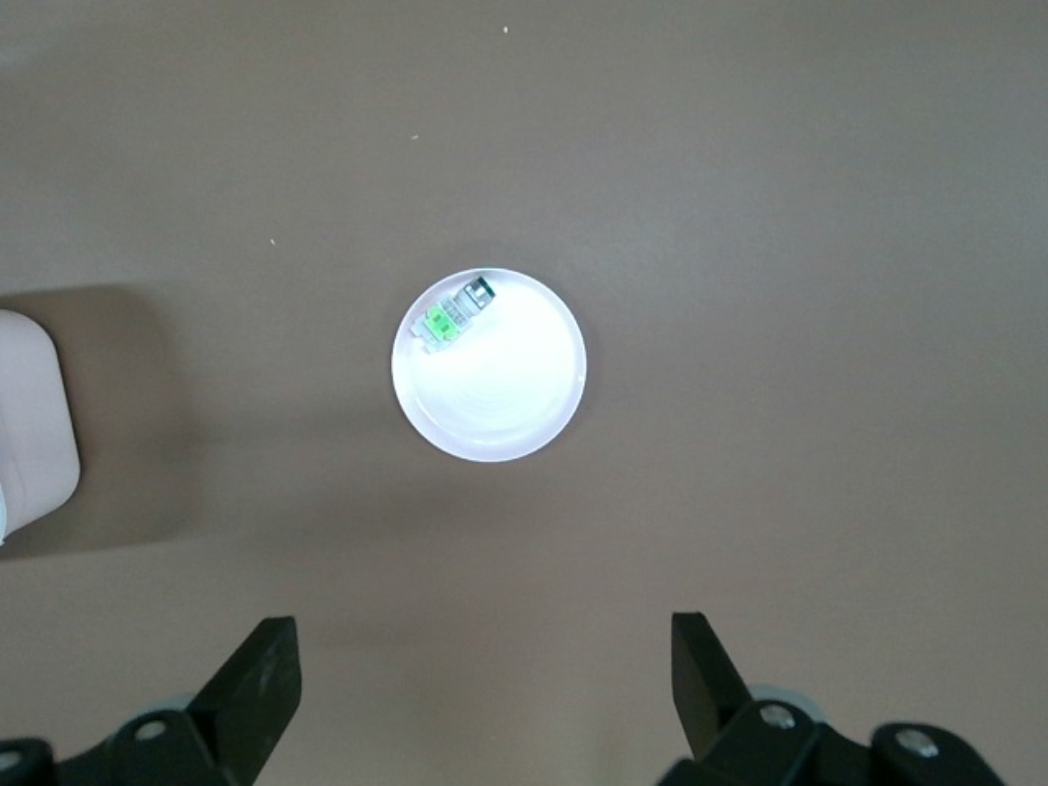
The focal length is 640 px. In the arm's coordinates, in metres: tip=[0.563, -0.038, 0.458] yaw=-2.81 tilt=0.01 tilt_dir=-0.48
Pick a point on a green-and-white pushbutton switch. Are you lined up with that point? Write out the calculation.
Green-and-white pushbutton switch: at (446, 320)
Spot straight below the gripper: (514, 404)
Error right in the image ≈ -0.060 m
Error up in the image ≈ 0.083 m
Image right, in the arm's axes = (cos(yaw), sin(yaw)) = (cos(-2.81), sin(-2.81)) = (-0.946, -0.326)
Image up, in the arm's axes = (-sin(yaw), cos(yaw)) = (0.326, -0.946)
Move = error right * image right + error up * image up = -0.060 * (-0.946, -0.326) + 0.083 * (0.326, -0.946) = (0.084, -0.059) m
New position = tip + move = (0.563, -0.038) + (0.084, -0.059) = (0.647, -0.097) m
Distance to move = sqrt(0.084^2 + (-0.059)^2) = 0.103 m
Lined up (within 0.02 m)? 0.103 >= 0.02, so no
